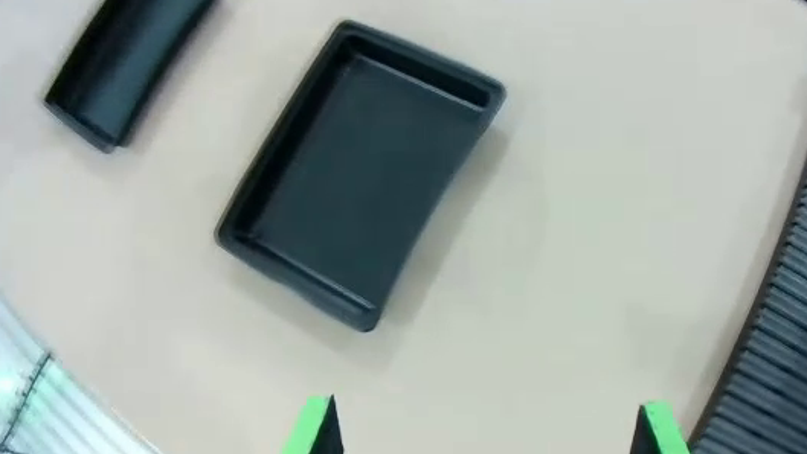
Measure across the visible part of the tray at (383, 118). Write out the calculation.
True size ≈ 18.8 cm
Edge pixels: (289, 286), (423, 50)
Size in the image = √((423 − 289)² + (286 − 50)²) = 271 px
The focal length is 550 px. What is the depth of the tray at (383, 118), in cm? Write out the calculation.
Depth = focal length × true size / size in the image = 550 × 18.8 / 271 = 38.2 cm
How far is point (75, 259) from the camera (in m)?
0.398
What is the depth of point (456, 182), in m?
0.381
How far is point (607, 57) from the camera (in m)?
0.386
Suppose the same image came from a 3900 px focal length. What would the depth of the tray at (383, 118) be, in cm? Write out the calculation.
Depth = focal length × true size / size in the image = 3900 × 18.8 / 271 = 270.6 cm
